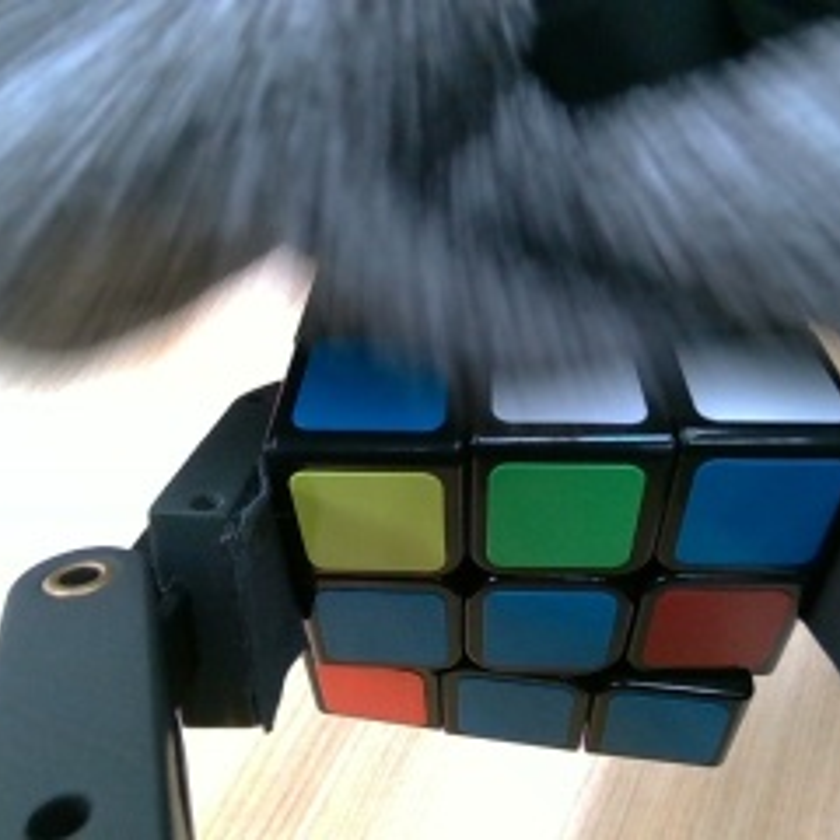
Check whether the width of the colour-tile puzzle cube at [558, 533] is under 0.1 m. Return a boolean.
true
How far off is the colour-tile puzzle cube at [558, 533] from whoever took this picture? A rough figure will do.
~8 cm
